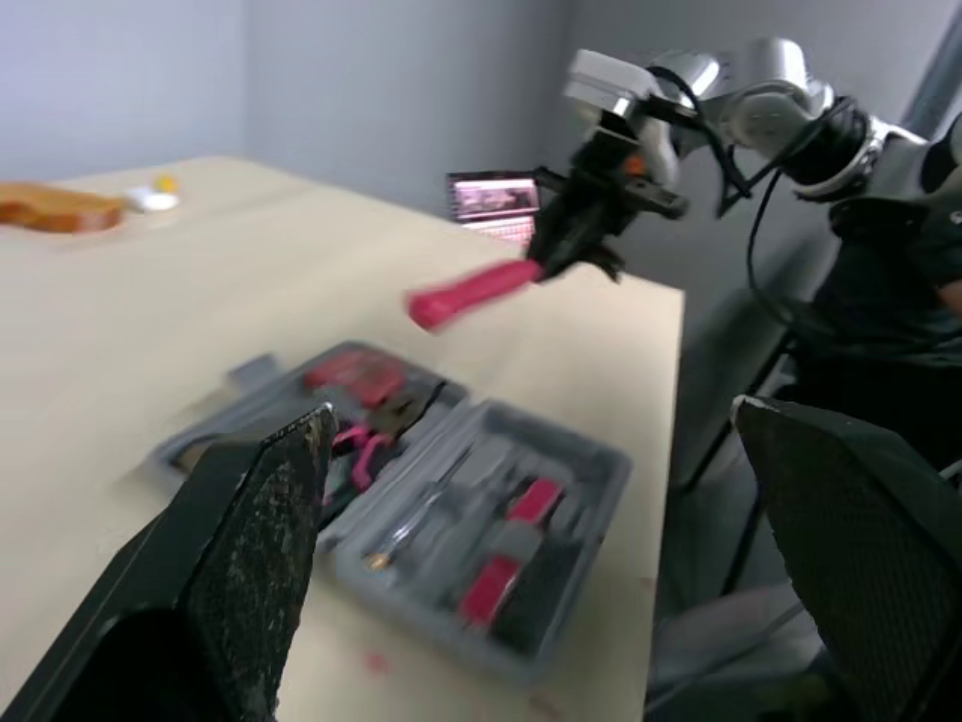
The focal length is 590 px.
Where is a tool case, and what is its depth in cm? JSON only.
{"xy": [472, 540], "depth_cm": 32.0}
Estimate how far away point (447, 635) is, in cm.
25.7
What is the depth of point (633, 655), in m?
0.287
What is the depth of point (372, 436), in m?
0.368
